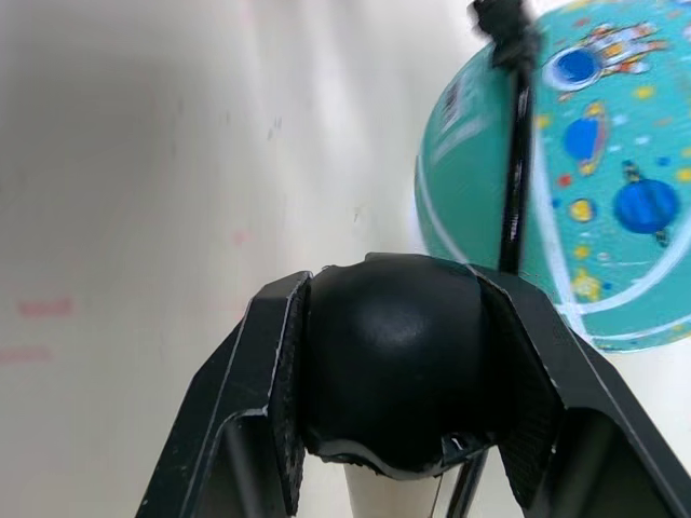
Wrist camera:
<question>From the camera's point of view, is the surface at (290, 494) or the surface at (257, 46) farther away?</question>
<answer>surface at (257, 46)</answer>
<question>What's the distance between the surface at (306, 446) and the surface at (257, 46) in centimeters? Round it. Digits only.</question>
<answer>26</answer>
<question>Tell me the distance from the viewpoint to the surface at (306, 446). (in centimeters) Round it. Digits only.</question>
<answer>7</answer>
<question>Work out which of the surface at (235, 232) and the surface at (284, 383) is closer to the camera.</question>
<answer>surface at (284, 383)</answer>
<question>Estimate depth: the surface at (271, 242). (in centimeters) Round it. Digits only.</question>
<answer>24</answer>
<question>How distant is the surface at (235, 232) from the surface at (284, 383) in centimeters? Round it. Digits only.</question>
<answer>18</answer>
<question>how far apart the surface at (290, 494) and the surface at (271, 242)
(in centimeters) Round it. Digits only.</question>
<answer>18</answer>
